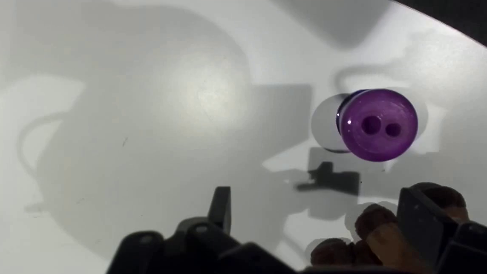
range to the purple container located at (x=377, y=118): 19.7 cm
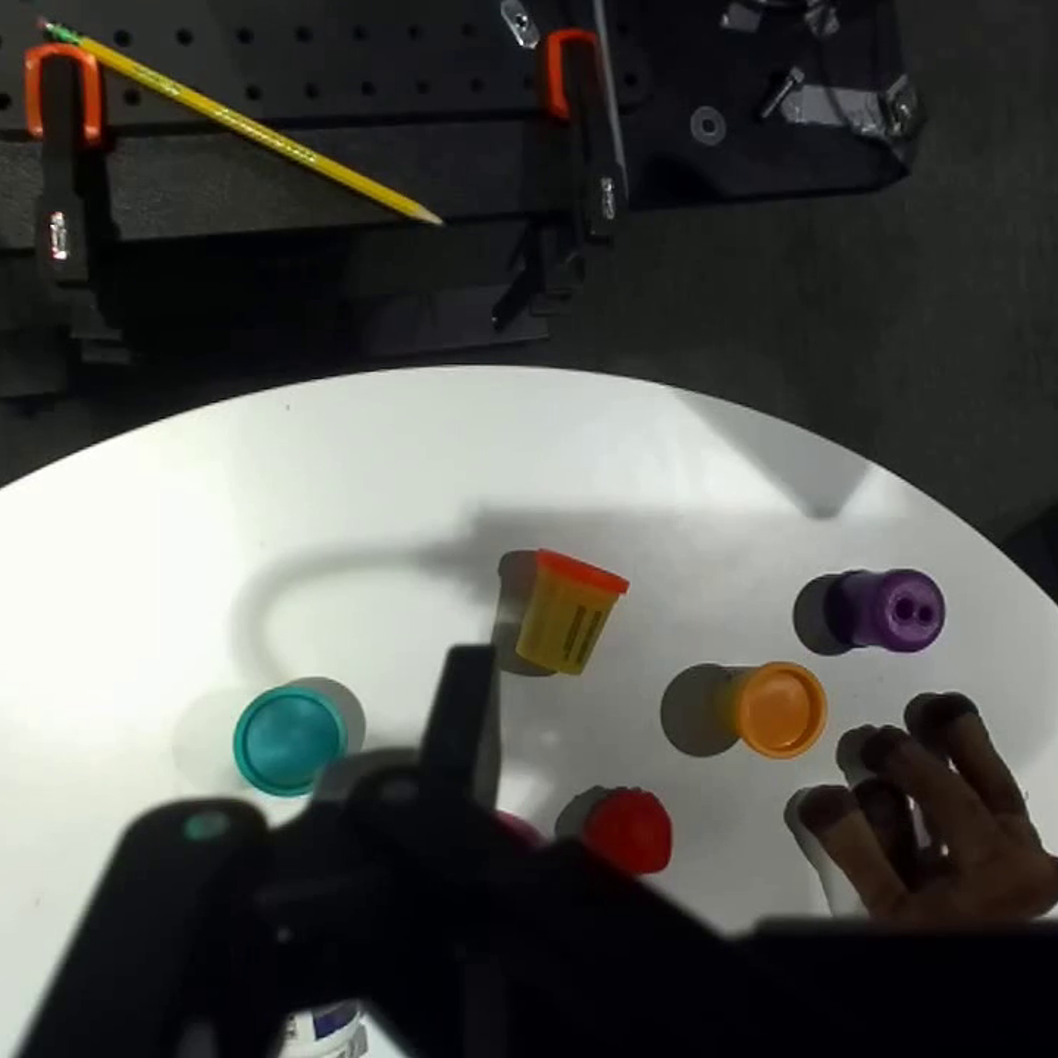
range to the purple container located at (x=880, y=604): 57.9 cm
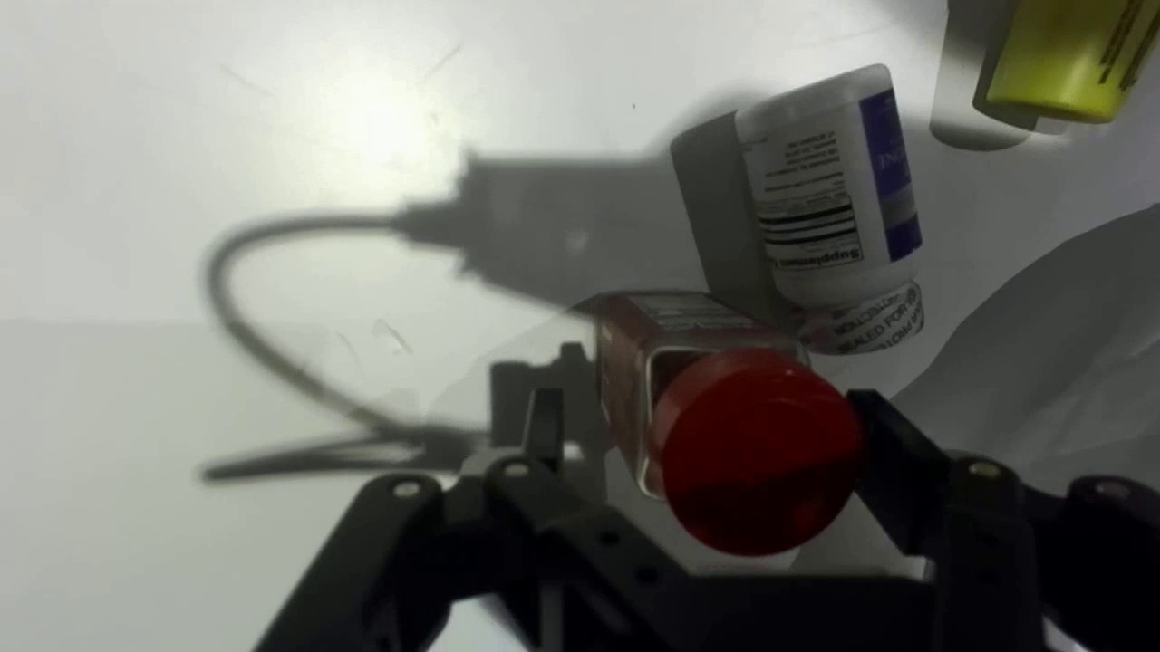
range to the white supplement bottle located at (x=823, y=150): 19.5 cm
